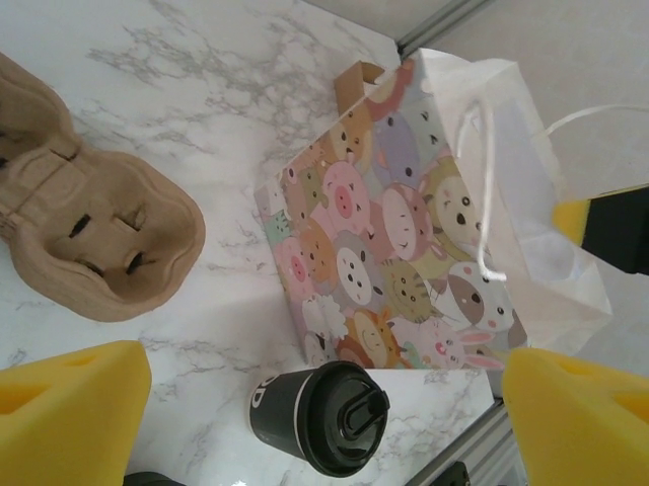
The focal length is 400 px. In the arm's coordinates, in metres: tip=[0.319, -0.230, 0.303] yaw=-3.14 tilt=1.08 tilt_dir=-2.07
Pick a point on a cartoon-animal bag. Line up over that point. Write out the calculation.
Cartoon-animal bag: at (391, 249)
Spot straight below the gripper: (70, 379)
Offset right in the image ≈ 0.152 m
Offset up in the image ≈ 0.093 m
Image right, in the arm's axes = (cos(yaw), sin(yaw)) = (cos(-3.14), sin(-3.14)) = (-1.000, -0.002)
Image up, in the arm's axes = (-sin(yaw), cos(yaw)) = (0.002, -1.000)
Move = offset right · image right + offset up · image up = 0.152 · (-1.000, -0.002) + 0.093 · (0.002, -1.000) = (-0.152, -0.093) m
New position = tip + move = (0.319, -0.230) + (-0.152, -0.093) = (0.167, -0.323) m
Length of the move = √((-0.152)² + (-0.093)²) = 0.178 m
Lined up before moving (within 0.02 m)? 0.178 ≥ 0.02, so no
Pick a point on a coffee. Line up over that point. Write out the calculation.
Coffee: at (318, 416)
Spot straight below the gripper: (70, 379)
Offset right in the image ≈ 0.151 m
Offset up in the image ≈ -0.023 m
Image right, in the arm's axes = (cos(yaw), sin(yaw)) = (cos(-3.14), sin(-3.14)) = (-1.000, -0.002)
Image up, in the arm's axes = (-sin(yaw), cos(yaw)) = (0.002, -1.000)
Move = offset right · image right + offset up · image up = 0.151 · (-1.000, -0.002) + (-0.023) · (0.002, -1.000) = (-0.151, 0.023) m
New position = tip + move = (0.319, -0.230) + (-0.151, 0.023) = (0.168, -0.207) m
Length of the move = √((-0.151)² + 0.023²) = 0.153 m
Lined up before moving (within 0.02 m)? 0.153 ≥ 0.02, so no
